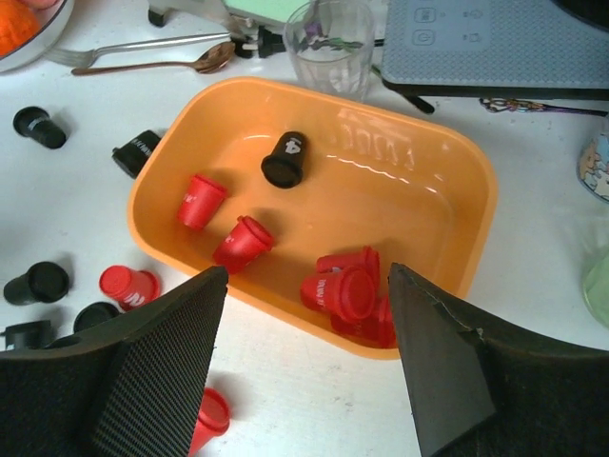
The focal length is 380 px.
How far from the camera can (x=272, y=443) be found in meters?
0.261

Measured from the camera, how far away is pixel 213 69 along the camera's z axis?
0.390 meters

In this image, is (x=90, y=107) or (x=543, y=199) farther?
(x=90, y=107)

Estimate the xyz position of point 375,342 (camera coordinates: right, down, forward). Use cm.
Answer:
(4.6, 7.5, 25.0)

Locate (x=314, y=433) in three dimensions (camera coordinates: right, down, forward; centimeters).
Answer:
(0.5, 14.2, 26.0)

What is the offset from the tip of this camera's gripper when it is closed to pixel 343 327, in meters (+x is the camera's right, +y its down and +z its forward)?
(0.031, 0.049, 0.110)

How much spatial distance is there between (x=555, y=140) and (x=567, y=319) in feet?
0.490

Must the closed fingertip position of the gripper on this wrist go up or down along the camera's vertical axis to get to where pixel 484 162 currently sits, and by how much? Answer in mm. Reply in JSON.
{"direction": "up", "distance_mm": 63}

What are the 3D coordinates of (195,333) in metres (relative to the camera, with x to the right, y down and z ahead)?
(-0.034, 0.031, 0.113)

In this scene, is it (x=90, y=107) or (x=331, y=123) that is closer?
(x=331, y=123)

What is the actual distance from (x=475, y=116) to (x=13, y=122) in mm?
455

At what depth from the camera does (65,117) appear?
1.353ft

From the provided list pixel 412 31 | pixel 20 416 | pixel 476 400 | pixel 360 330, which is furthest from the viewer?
pixel 412 31

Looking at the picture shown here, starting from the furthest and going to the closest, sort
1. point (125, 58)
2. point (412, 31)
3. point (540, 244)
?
point (125, 58)
point (412, 31)
point (540, 244)

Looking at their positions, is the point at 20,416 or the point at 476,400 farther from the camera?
the point at 476,400

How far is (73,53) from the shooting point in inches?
17.47

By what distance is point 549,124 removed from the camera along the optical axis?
0.317m

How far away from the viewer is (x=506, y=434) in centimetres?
6.5

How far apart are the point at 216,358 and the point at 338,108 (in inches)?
8.38

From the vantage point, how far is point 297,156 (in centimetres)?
30.9

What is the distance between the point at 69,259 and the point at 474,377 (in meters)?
0.369

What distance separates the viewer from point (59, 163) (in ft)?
1.273

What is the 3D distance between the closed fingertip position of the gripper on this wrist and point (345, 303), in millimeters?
93

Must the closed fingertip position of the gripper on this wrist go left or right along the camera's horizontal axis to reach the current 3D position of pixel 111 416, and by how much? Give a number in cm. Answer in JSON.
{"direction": "left", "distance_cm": 2.9}

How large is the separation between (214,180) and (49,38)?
0.964ft

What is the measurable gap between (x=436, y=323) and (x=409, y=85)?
0.255 metres

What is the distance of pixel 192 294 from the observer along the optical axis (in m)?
0.112
